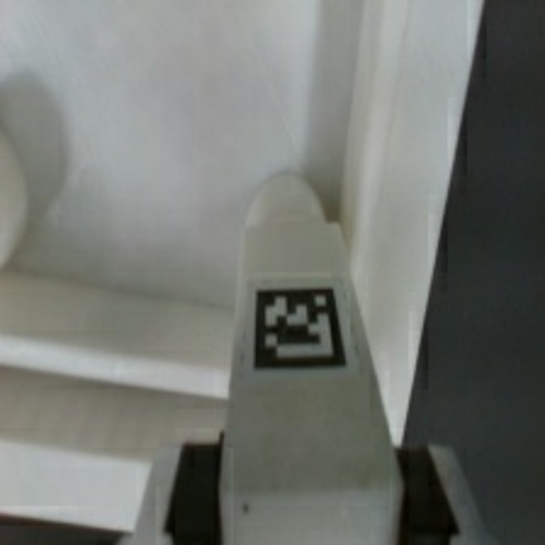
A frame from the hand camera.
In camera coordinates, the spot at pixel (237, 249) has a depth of sixteen centimetres.
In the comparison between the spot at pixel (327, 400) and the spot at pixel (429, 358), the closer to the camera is the spot at pixel (327, 400).
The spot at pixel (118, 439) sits fifteen centimetres from the camera.
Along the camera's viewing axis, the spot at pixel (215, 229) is fifteen centimetres out.
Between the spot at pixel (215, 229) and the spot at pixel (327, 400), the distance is nine centimetres.
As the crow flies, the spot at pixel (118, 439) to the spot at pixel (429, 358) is thirteen centimetres.
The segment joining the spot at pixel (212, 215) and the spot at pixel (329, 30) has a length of six centimetres.
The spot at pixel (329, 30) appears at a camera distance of fourteen centimetres.
